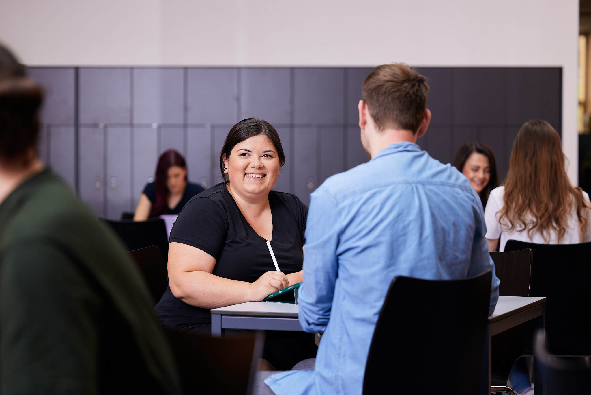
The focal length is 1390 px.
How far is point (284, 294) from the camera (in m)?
3.683
